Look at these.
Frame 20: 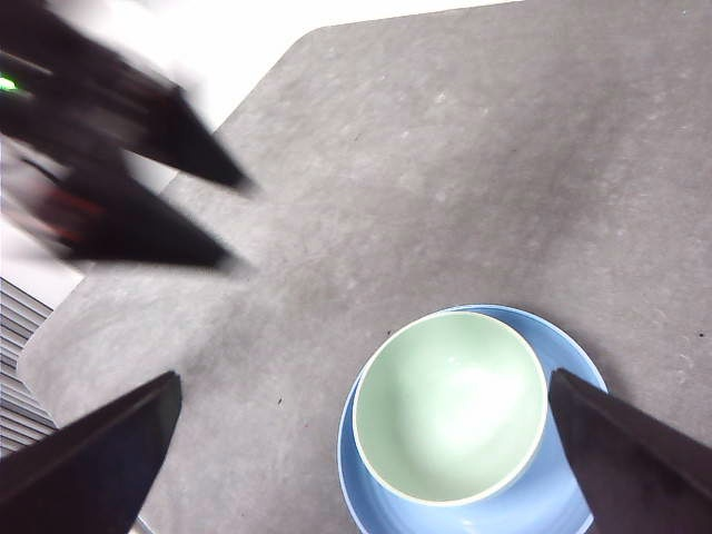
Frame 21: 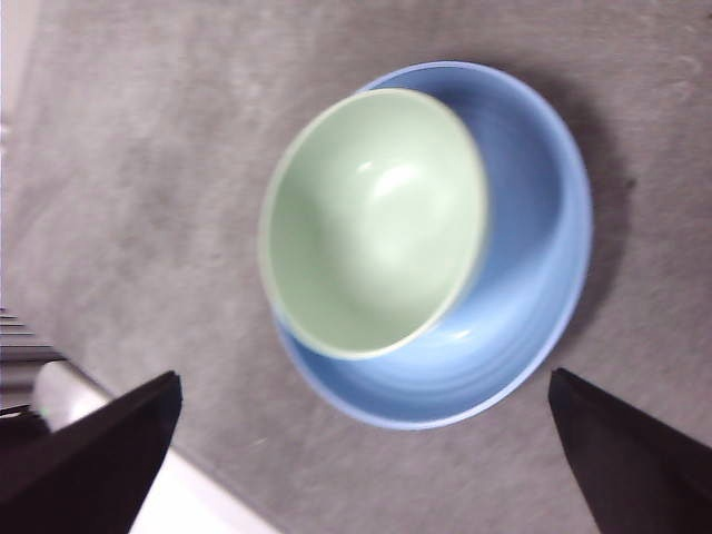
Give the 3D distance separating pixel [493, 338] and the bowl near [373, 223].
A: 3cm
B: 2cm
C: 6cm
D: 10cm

D

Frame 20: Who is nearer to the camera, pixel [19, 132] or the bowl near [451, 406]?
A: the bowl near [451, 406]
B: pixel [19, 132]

B

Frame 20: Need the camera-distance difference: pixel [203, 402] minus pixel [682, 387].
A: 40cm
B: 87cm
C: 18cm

C

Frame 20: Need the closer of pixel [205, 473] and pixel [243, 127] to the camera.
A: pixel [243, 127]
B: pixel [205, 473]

B

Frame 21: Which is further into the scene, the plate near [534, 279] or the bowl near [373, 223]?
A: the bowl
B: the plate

A

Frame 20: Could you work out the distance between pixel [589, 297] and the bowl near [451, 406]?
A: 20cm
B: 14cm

B

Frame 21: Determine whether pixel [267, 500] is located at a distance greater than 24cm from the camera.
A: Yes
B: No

A

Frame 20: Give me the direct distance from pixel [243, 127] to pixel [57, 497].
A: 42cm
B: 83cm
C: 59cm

B

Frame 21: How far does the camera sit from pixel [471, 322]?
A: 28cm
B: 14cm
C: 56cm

A

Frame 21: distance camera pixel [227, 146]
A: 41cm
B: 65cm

A

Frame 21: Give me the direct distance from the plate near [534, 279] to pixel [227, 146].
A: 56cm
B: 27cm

B

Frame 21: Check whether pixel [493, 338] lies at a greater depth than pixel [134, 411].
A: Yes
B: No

A

